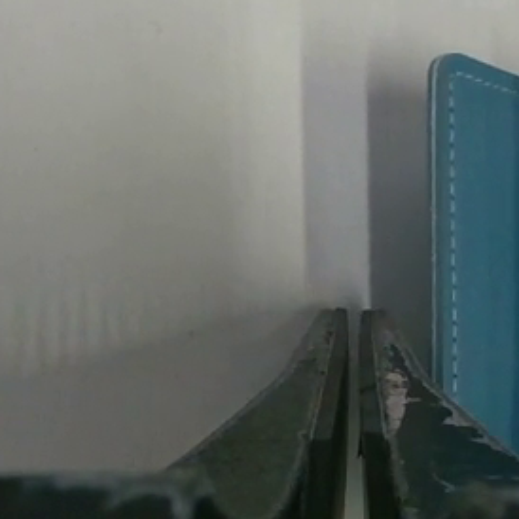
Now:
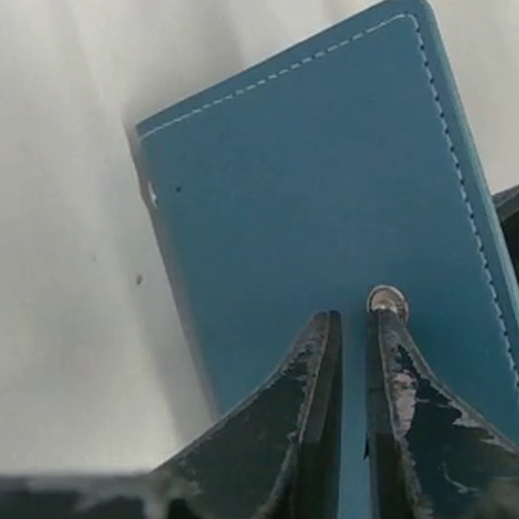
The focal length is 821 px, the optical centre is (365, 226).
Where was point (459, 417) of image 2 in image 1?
on the gripper
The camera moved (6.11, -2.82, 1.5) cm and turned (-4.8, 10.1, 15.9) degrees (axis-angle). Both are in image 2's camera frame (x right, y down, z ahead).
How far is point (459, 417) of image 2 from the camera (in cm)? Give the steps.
In image 1: it moves with the camera, so can't triangulate
Depth ~ 9.2 cm
